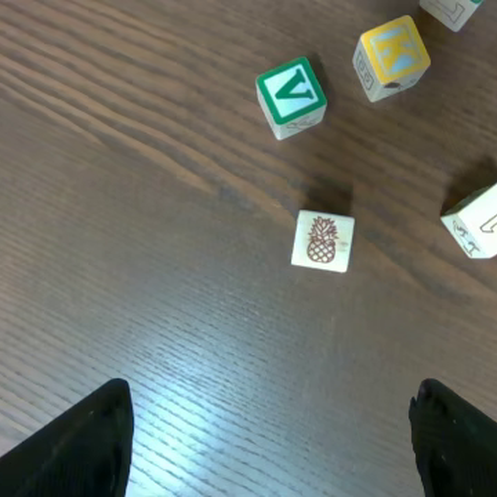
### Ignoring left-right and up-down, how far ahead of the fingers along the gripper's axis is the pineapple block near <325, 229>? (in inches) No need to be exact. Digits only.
6

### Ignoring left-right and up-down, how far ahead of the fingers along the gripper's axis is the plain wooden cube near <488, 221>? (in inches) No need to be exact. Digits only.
6

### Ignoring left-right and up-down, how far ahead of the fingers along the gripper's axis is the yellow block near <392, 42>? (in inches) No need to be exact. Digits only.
8

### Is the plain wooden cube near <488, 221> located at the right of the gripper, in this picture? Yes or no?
Yes.

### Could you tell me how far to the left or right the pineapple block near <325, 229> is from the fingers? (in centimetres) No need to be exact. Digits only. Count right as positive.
3

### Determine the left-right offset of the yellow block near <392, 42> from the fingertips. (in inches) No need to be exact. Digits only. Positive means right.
3

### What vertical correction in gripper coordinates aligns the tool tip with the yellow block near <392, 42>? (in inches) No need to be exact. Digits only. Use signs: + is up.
3

